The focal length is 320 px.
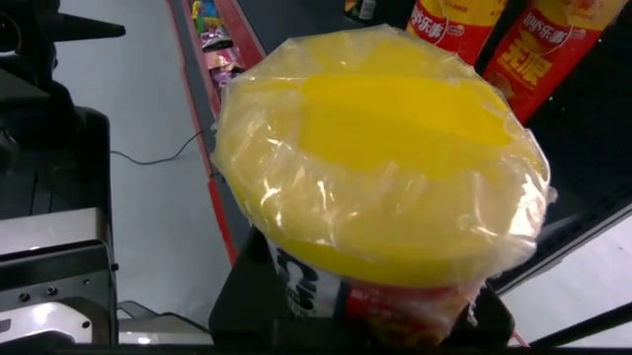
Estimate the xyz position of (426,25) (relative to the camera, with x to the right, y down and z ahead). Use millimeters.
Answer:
(80, -108, 227)

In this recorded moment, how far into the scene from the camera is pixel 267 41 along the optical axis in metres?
0.468

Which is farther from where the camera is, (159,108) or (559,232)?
(159,108)

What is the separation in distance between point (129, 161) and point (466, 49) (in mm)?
1431

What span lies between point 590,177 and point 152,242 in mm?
1206

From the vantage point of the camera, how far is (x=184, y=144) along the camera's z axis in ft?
4.612

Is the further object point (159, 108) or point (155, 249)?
point (159, 108)

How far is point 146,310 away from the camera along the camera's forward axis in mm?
841

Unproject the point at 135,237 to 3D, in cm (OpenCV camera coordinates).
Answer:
(-63.7, 21.2, 116.0)

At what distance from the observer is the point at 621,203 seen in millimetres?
346

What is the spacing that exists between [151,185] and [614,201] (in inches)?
53.31

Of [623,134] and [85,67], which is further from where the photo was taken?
[85,67]

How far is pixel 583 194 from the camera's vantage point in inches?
14.68

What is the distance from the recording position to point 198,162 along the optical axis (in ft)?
4.478

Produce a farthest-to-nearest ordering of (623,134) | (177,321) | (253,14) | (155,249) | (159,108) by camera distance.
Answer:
(159,108) → (155,249) → (177,321) → (253,14) → (623,134)

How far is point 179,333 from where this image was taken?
2.627 ft

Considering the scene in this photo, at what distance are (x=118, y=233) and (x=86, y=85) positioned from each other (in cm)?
89.9

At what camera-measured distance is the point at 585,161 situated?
0.368 meters

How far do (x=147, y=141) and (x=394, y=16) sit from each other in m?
1.202

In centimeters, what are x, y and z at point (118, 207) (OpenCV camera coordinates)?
(-74.4, 11.2, 123.0)

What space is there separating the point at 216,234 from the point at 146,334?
17.35 inches

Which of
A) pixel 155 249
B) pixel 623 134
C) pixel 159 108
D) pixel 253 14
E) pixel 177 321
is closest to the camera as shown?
pixel 623 134

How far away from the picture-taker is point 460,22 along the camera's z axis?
21.3 centimetres
